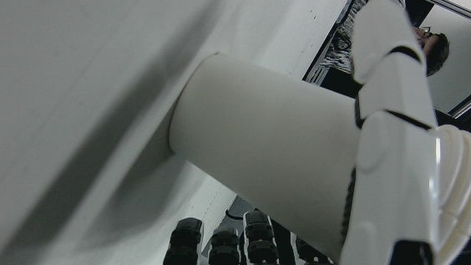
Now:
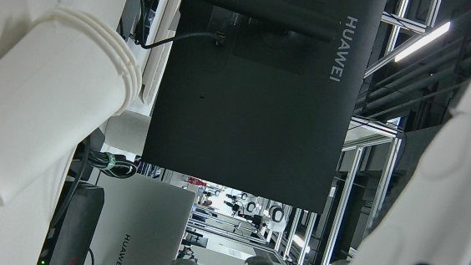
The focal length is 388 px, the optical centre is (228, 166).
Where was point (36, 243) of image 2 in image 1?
out of view
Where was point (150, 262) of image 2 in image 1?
out of view
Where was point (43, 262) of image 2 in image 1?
out of view
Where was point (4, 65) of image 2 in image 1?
out of view
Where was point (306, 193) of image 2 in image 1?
out of view
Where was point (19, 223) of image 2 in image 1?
out of view
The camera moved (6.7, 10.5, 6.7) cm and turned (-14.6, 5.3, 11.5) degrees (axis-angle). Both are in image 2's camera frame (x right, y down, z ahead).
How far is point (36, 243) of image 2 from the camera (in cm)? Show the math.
Same point in image 1: out of view, so can't triangulate
Depth ≈ 39.4 cm
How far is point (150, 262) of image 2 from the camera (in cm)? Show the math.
Same point in image 1: out of view, so can't triangulate
Depth ≈ 74.7 cm
